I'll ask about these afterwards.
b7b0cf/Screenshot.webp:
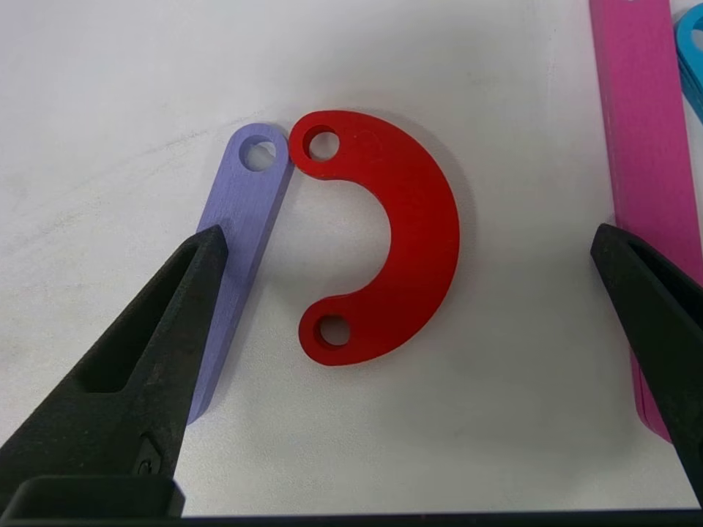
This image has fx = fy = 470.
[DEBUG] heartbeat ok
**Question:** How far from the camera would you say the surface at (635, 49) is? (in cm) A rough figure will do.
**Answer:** Approximately 12 cm.

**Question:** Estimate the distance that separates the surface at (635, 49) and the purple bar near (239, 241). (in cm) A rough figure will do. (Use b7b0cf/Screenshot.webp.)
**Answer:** Approximately 12 cm.

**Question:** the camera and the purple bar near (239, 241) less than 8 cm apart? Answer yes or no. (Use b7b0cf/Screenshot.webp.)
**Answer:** No.

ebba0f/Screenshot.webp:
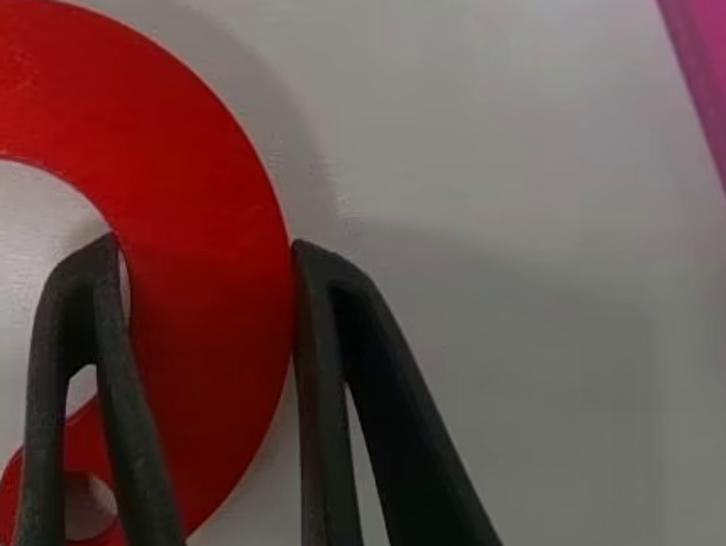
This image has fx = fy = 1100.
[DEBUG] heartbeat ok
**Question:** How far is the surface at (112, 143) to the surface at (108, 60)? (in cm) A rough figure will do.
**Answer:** Approximately 1 cm.

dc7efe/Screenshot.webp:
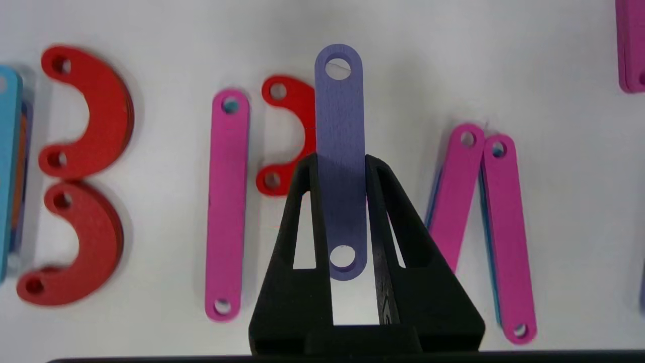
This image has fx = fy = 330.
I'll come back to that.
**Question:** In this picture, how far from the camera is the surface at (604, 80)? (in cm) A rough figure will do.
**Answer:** Approximately 20 cm.

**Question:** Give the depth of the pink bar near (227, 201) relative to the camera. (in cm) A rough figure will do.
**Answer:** Approximately 18 cm.

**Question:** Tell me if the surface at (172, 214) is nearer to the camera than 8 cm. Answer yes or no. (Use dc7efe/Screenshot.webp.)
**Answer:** No.

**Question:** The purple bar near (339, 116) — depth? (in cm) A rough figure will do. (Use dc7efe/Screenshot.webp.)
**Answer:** Approximately 12 cm.

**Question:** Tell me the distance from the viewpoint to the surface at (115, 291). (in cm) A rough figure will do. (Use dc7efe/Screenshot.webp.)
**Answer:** Approximately 19 cm.

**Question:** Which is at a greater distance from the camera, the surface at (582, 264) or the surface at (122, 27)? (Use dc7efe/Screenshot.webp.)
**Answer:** The surface at (582, 264).

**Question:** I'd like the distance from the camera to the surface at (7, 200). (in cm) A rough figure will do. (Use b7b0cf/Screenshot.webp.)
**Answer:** Approximately 15 cm.

